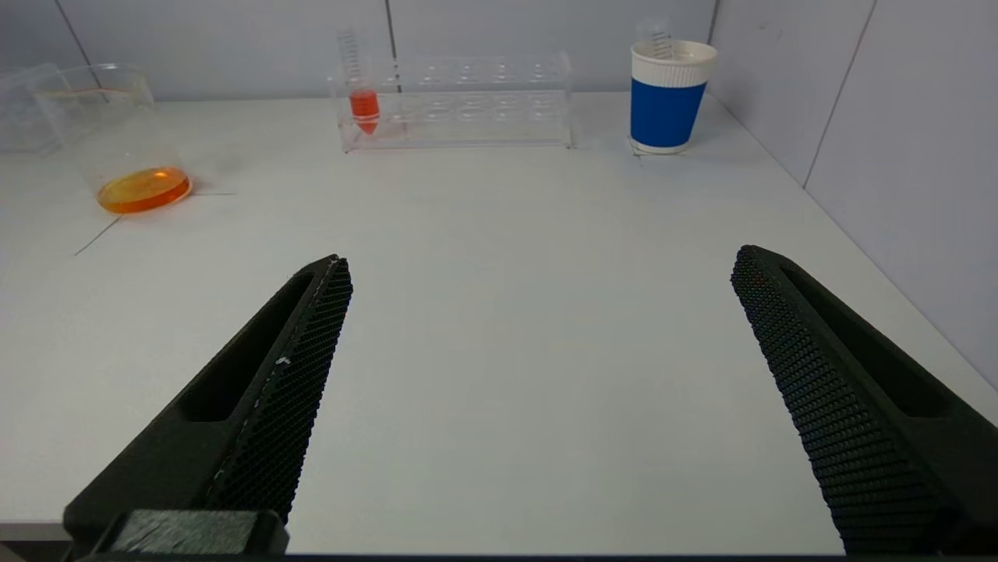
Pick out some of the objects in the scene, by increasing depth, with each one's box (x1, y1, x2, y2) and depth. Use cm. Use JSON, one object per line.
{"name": "clear plastic cup", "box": [32, 64, 192, 213], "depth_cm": 39.7}
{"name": "blue paper cup", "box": [630, 40, 717, 154], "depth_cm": 45.9}
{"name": "clear plastic tube", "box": [337, 27, 380, 135], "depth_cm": 51.1}
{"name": "clear plastic container", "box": [330, 53, 572, 152], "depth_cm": 57.3}
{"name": "clear plastic tube", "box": [637, 17, 674, 60], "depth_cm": 62.9}

